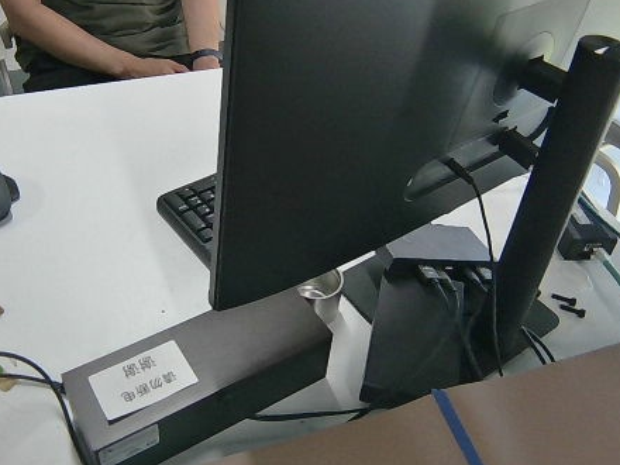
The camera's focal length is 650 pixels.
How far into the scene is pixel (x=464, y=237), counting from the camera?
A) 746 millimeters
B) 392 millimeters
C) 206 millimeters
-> A
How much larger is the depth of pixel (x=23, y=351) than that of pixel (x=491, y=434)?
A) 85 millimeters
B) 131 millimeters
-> B
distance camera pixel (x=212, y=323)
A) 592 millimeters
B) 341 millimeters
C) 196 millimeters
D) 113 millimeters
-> A
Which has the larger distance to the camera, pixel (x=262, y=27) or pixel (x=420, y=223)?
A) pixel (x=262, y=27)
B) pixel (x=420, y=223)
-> B
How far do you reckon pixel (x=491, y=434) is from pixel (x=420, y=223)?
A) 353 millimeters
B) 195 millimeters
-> B
